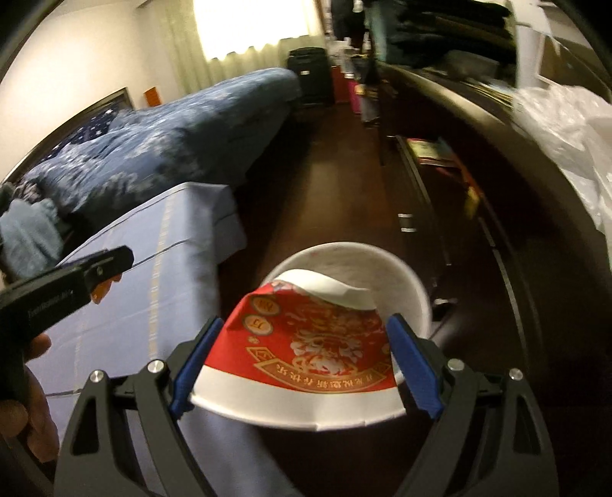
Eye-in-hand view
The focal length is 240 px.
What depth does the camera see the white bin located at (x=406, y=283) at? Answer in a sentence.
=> The estimated depth of the white bin located at (x=406, y=283) from the camera is 29.4 centimeters.
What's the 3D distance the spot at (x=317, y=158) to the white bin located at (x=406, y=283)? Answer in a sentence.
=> The distance from the spot at (x=317, y=158) to the white bin located at (x=406, y=283) is 131.3 centimeters.
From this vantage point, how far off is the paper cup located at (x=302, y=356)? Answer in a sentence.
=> The paper cup located at (x=302, y=356) has a depth from the camera of 8.9 centimeters.
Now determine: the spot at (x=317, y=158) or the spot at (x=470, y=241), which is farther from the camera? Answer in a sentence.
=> For the spot at (x=317, y=158) versus the spot at (x=470, y=241), the deeper object is the spot at (x=317, y=158).
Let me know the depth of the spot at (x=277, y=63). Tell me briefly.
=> The depth at the spot at (x=277, y=63) is 212.6 centimeters.
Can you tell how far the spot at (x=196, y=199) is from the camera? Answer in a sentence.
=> The range from the camera to the spot at (x=196, y=199) is 39.4 centimeters.
